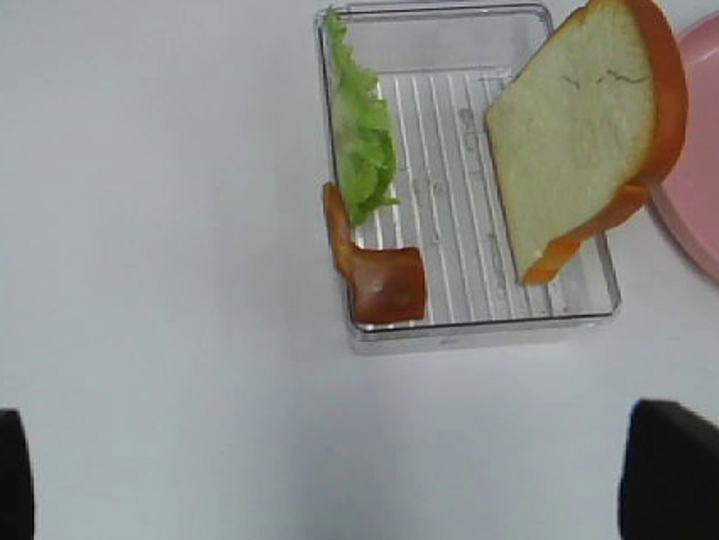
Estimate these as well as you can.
how far away is the white table seen at (93, 214) from the camera in this shot 17.5 inches.
how far away is the lettuce seen at (362, 136) from the camera in this shot 15.8 inches.
how far away is pixel (170, 449) from the camera in this shot 15.8 inches.
how far away is pixel (54, 80) from the camera in this shot 18.6 inches.
how far away is pixel (110, 114) from the camera in this shot 18.4 inches.
how far away is pixel (581, 329) from the camera in this shot 17.7 inches.
